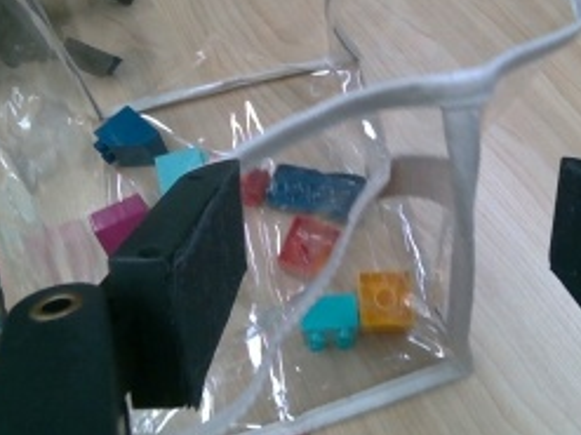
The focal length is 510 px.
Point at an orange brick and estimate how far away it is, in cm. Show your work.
Location: (386, 299)
Opposite edges: (386, 271), (386, 332)
Span in pixels = 332 - 271 = 61 px
Real span ≈ 3.4 cm
Depth = focal length · real span / span in pixels = 510 · 3.4 / 61 = 28.4 cm
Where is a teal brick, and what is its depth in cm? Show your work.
Location: (330, 320)
Opposite edges: (301, 324), (357, 319)
Span in pixels = √((357 - 301)² + (324 - 319)²) = 56 px
Real span ≈ 3.1 cm
Depth = focal length · real span / span in pixels = 510 · 3.1 / 56 = 28.2 cm
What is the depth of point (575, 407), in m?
0.291
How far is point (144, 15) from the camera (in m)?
0.429
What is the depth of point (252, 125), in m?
0.378
